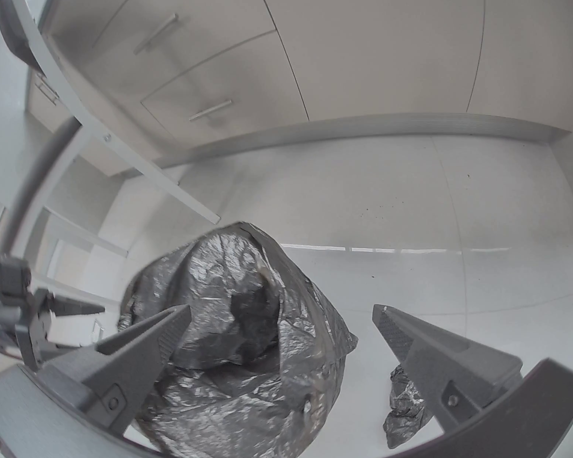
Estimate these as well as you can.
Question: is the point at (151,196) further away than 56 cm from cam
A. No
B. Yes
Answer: B

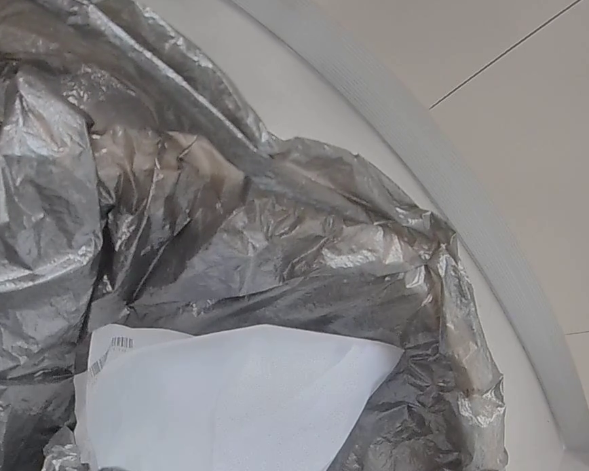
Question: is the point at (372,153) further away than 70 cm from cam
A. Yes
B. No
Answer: B

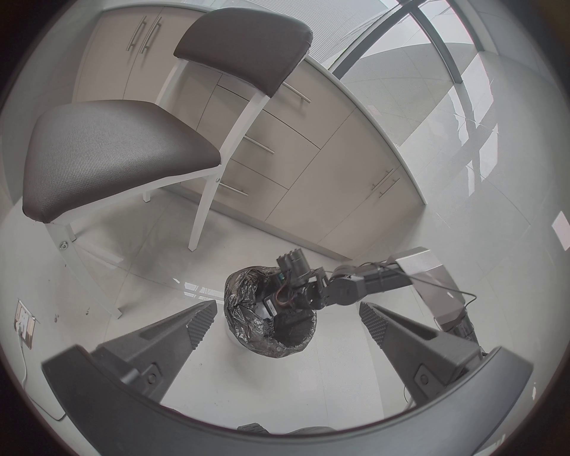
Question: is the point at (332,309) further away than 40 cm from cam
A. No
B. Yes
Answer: B

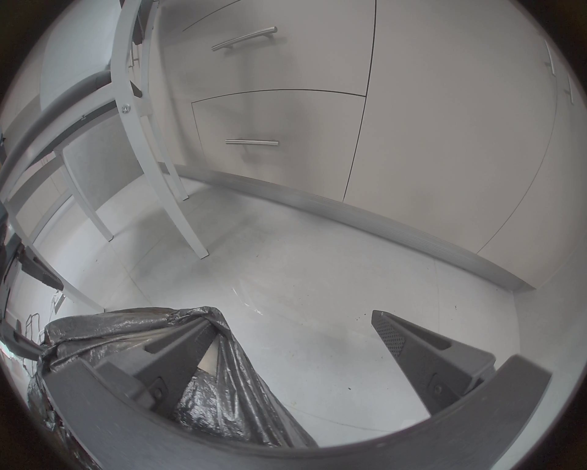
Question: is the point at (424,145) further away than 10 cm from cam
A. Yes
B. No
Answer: A

